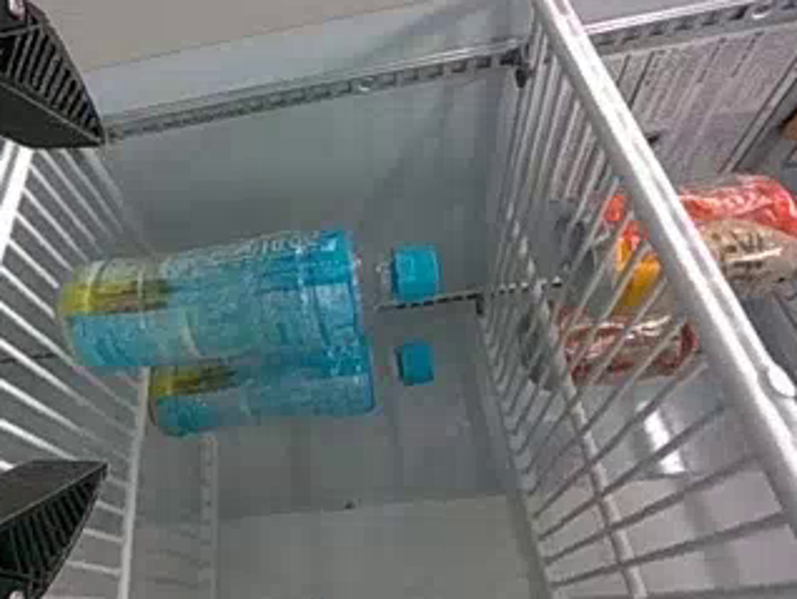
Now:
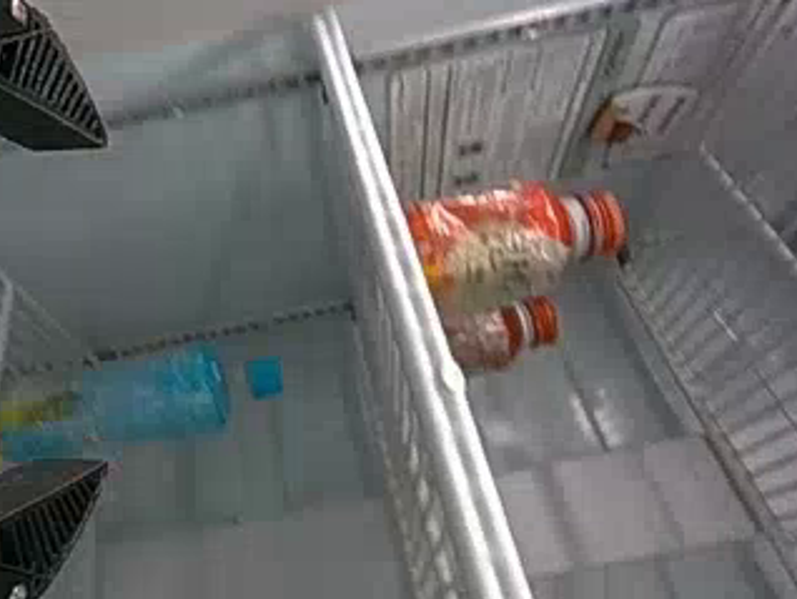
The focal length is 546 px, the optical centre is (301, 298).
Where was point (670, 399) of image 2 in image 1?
out of view
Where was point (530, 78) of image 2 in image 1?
[735, 66]
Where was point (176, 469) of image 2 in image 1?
[291, 449]
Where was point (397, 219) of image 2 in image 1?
[680, 208]
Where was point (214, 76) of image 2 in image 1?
[407, 52]
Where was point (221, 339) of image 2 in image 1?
hidden
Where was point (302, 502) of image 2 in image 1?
[419, 492]
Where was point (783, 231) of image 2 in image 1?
out of view
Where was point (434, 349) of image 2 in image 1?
[753, 351]
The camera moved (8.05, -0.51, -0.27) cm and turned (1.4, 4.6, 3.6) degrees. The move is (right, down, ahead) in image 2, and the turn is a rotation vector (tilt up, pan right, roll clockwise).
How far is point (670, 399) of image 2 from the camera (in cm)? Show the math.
Same point in image 1: out of view, so can't triangulate
Depth by eye ≈ 50.6 cm
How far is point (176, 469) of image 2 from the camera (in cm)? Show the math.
Same point in image 1: (291, 449)
Lens distortion: small
With the camera's turn undone = (291, 449) rotated by (-1.4, -4.6, -3.6) degrees = (257, 466)
Parallax in x = 257 - 176 = 81 px
Pixels from centre = 257 - 301 = -44 px
Depth = (focal length × move right - pixels from centre × move ahead) / parallax = (546 × 8.05 - (-44) × (-0.27)) / 81 = (4395.3 - 11.88) / 81 = 4383.42 / 81 = 54.1 cm
